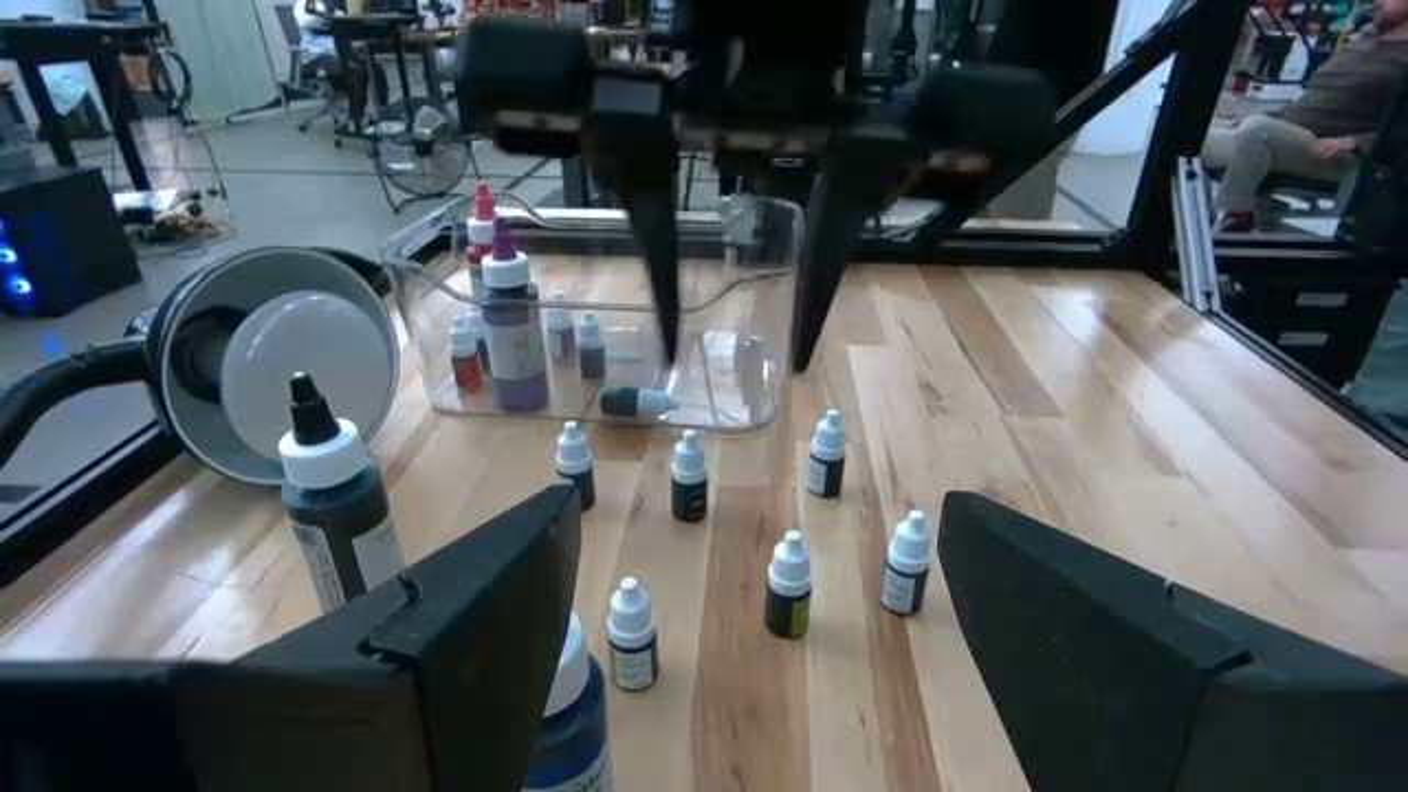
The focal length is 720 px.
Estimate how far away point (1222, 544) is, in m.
0.35
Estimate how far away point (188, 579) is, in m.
0.33
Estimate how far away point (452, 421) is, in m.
0.45
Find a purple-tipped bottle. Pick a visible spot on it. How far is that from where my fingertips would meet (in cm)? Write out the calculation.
Where the fingertips would meet: pixel (775, 526), depth: about 11.0 cm
Purple-tipped bottle: pixel (511, 317), depth: about 43.1 cm
Ahead = object depth - fingertip depth = 43.1 - 11.0 = 32.1 cm
Right of the fingertips: about -13.0 cm
Down from the fingertips: about -6.9 cm
Distance = sqrt(ahead^2 + right^2 + down^2) = sqrt(32.1^2 + (-13.0)^2 + (-6.9)^2) = 35.3 cm
